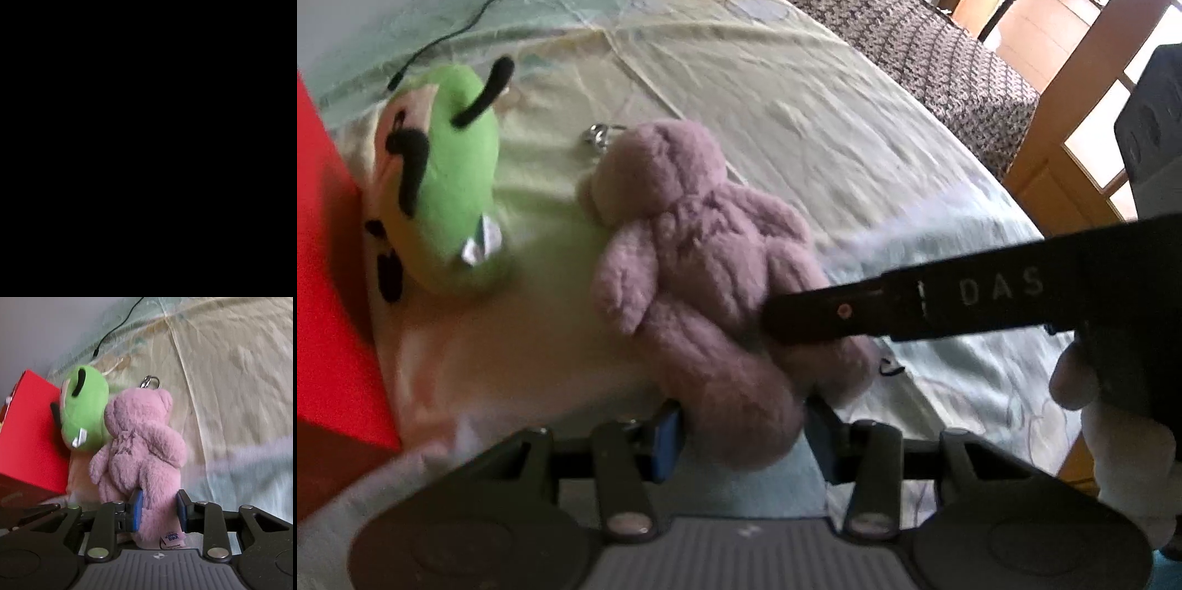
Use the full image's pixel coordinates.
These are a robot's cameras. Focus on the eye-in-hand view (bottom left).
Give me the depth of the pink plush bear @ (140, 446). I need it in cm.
15.7 cm
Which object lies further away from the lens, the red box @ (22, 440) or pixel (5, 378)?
pixel (5, 378)
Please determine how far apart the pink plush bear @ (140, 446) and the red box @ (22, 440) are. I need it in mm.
209 mm
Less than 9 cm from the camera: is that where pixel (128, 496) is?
no
